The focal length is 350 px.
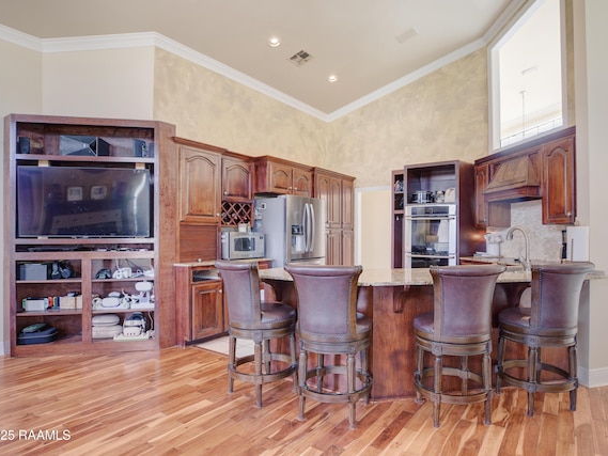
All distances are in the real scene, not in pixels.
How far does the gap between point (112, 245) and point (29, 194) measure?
3.02 feet

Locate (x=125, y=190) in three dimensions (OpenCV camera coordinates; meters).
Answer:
(-1.94, -0.41, 3.95)

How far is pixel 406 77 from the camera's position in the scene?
19.5 ft

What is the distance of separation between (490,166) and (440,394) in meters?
3.33

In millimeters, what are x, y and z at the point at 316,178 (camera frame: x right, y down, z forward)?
(219, -812, 5847)

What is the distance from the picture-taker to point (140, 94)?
422cm

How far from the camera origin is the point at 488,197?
445 centimetres

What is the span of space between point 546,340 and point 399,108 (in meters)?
4.73

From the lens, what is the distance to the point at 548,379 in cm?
281

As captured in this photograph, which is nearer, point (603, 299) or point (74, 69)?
point (603, 299)

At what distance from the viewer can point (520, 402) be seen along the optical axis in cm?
251

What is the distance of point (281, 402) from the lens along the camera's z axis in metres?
2.61

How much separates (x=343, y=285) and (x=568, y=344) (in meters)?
1.61

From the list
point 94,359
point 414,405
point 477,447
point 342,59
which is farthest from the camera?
point 342,59

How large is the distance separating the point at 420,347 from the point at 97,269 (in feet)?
11.5

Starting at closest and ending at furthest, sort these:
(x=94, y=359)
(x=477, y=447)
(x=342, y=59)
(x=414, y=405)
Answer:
(x=477, y=447) < (x=414, y=405) < (x=94, y=359) < (x=342, y=59)

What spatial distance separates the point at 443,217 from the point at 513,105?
11.2 ft

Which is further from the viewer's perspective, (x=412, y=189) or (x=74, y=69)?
(x=412, y=189)

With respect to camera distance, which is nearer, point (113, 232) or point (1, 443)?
point (1, 443)

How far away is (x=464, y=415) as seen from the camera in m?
2.35

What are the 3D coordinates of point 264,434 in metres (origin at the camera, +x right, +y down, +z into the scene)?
(-0.24, 1.27, 2.19)

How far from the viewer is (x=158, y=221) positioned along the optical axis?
3.95 m

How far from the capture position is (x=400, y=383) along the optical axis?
102 inches
